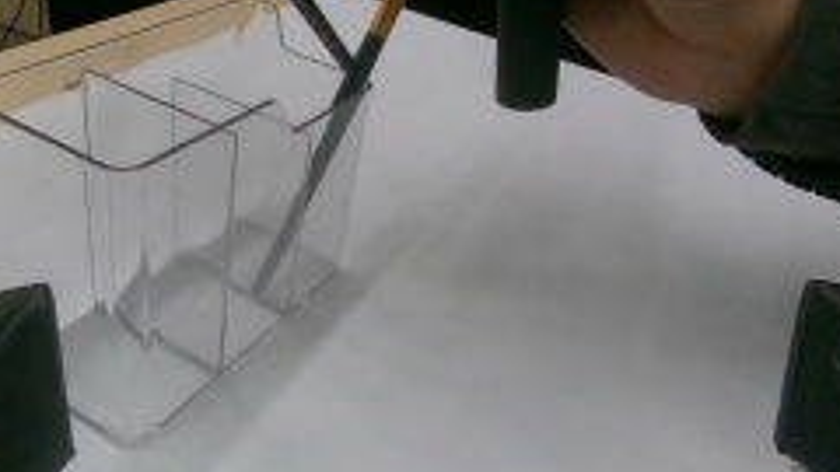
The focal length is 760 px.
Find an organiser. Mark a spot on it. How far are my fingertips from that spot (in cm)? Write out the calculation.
Where the fingertips would meet: pixel (415, 305), depth ≈ 11.2 cm
Organiser: pixel (148, 232), depth ≈ 19.0 cm
Ahead = object depth − fingertip depth = 19.0 − 11.2 = 7.8 cm
Right of the fingertips ≈ -6.0 cm
Down from the fingertips ≈ -1.4 cm
Straight-line distance = √(ahead² + right² + down²) = √(7.8² + (-6.0)² + (-1.4)²) = 9.9 cm
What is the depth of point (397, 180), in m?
0.393
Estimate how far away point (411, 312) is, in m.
0.307
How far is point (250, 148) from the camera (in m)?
0.217
